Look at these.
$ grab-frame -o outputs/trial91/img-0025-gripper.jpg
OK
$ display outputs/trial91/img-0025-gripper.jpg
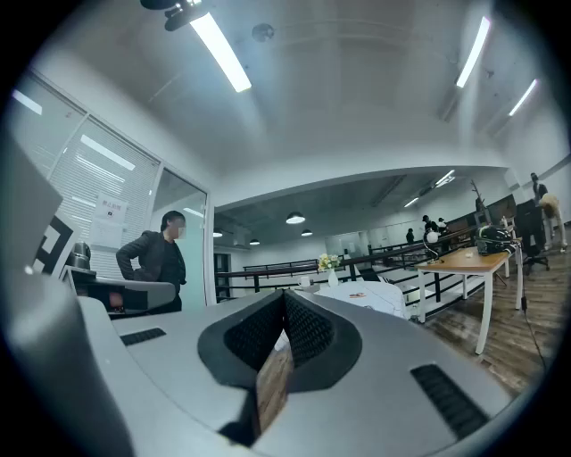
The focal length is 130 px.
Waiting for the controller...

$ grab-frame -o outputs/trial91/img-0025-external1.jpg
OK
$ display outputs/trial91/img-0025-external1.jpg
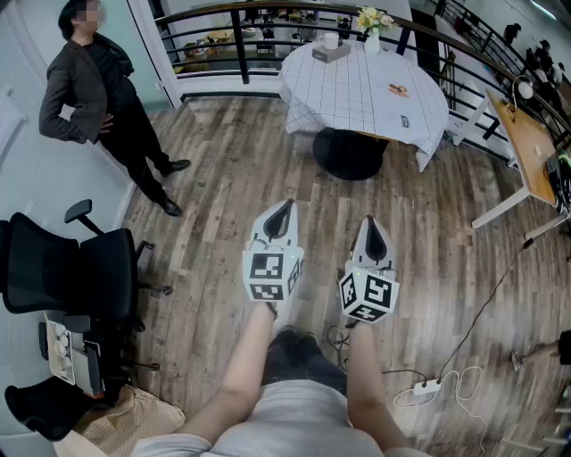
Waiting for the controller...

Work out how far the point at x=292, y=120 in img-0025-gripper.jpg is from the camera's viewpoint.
About 2.17 m.
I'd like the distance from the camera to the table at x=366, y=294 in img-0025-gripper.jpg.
I'd estimate 0.86 m.
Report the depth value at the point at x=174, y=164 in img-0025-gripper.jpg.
1.51 m from the camera.
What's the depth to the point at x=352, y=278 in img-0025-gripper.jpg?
Somewhere near 1.55 m.
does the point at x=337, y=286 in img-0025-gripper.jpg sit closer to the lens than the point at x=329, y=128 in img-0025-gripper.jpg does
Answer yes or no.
yes
